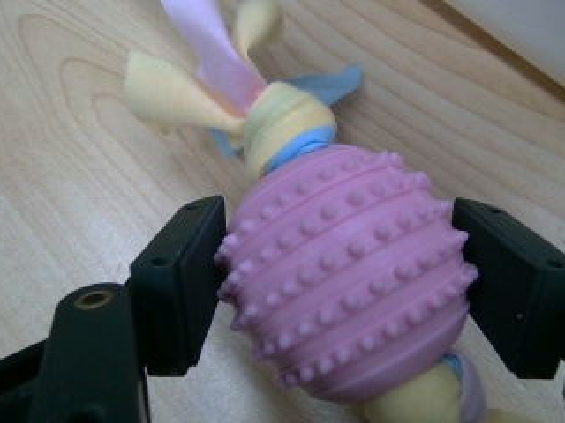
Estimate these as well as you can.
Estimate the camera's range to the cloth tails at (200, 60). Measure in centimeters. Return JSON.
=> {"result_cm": 10.1}
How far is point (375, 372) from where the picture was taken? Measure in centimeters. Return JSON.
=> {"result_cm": 6.5}
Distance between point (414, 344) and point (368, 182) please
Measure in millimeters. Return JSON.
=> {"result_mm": 30}
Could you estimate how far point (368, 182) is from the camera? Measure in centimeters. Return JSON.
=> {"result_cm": 7.0}
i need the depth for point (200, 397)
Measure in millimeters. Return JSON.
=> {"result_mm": 115}
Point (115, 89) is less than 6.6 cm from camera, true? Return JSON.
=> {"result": false}
